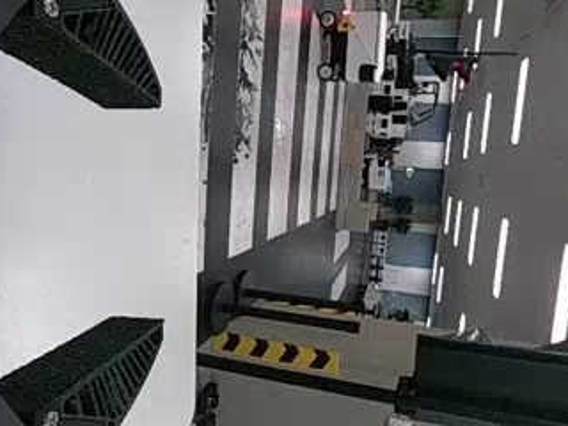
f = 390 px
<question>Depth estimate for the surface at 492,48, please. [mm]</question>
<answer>I'd say 7673 mm.</answer>
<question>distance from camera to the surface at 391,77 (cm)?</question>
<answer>I'd say 839.3 cm.</answer>
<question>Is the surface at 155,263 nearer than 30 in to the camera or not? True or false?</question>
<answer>True</answer>
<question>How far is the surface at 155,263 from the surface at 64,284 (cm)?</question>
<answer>I get 14.0 cm.</answer>
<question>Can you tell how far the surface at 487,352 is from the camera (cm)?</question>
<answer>Estimated at 139.7 cm.</answer>
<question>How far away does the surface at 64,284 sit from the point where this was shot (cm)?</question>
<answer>Around 38.0 cm.</answer>
